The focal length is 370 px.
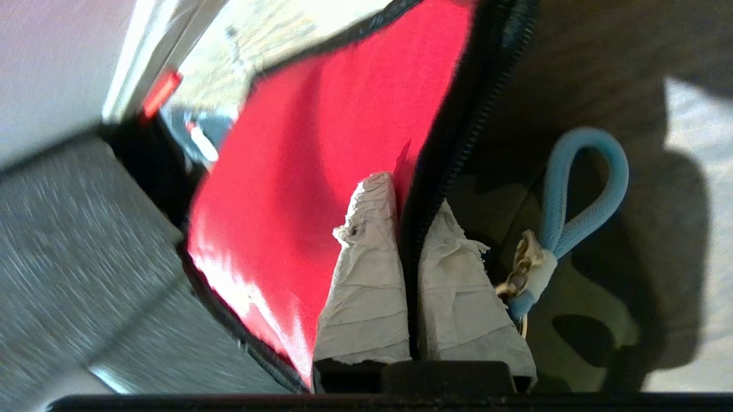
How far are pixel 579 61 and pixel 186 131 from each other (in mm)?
568

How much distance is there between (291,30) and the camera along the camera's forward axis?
0.310 m

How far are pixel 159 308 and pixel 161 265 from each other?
72 mm

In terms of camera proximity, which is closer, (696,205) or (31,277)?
(696,205)

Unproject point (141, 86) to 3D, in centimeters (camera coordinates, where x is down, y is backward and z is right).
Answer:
(-17.2, -50.7, -31.5)

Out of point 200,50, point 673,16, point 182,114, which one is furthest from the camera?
point 182,114

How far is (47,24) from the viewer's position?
28.3 centimetres

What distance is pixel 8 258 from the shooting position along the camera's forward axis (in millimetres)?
466

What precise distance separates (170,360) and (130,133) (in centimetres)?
38.1

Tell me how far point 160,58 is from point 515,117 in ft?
1.407

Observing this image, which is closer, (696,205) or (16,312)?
(696,205)

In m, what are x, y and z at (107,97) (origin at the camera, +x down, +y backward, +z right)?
(-0.158, -0.512, -0.367)

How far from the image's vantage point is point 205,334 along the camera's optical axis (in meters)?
0.644

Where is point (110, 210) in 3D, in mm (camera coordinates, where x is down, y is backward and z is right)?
(2, -539, -380)

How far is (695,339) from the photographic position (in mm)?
249

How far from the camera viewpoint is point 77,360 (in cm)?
52.2

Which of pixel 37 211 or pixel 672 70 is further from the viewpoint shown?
pixel 37 211

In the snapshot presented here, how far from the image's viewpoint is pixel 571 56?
0.614 feet

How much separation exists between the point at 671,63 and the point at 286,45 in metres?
0.277

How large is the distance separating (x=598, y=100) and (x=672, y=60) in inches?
1.32

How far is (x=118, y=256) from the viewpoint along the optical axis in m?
0.544

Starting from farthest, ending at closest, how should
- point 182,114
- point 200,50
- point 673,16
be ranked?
point 182,114 → point 200,50 → point 673,16

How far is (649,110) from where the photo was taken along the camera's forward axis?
184 mm
